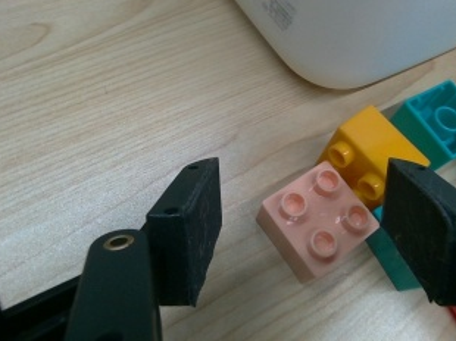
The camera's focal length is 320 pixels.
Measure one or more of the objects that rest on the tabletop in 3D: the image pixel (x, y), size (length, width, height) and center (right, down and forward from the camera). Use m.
1. pink toy brick: [315, 221], [0.032, 0.031, 0.023], [0.031, 0.020, 0.116] m

